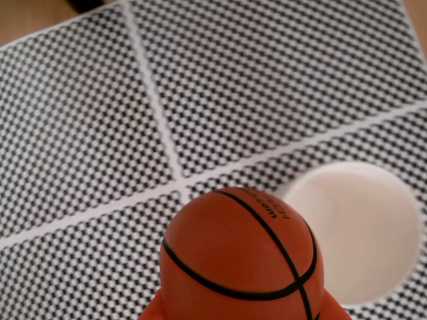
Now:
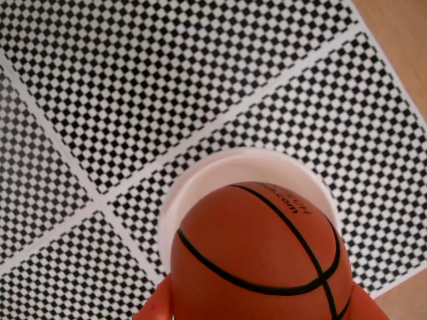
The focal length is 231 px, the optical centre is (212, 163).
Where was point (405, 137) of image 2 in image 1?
out of view
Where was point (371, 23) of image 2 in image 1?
out of view
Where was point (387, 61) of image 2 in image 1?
out of view
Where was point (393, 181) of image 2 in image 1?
out of view
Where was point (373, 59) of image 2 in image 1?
out of view
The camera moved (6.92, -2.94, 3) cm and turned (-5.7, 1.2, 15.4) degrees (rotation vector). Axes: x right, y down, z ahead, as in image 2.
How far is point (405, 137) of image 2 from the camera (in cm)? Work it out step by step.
Same point in image 1: out of view, so can't triangulate
Depth by eye ≈ 20.0 cm
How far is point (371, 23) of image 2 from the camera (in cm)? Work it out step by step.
Same point in image 1: out of view, so can't triangulate
Depth by eye ≈ 19.0 cm
